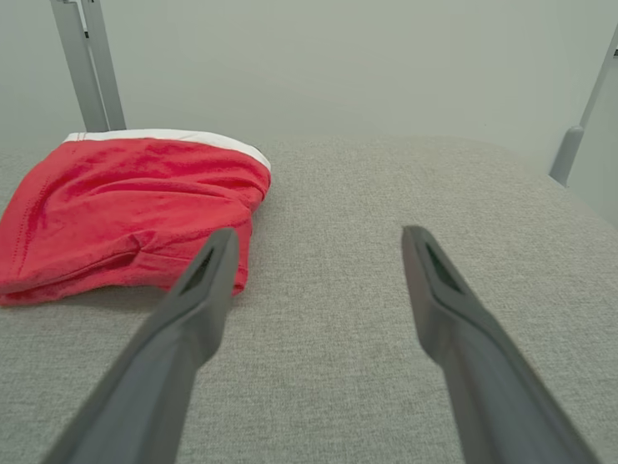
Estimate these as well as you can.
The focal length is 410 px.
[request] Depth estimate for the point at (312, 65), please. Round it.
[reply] Maybe 0.75 meters.
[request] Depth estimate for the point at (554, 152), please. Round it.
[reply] Maybe 0.94 meters.
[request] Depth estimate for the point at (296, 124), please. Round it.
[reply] Maybe 0.81 meters.
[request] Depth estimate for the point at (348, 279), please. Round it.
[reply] Maybe 0.27 meters.
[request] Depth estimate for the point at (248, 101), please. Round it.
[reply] Maybe 0.77 meters.
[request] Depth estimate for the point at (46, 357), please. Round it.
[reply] Maybe 0.21 meters.
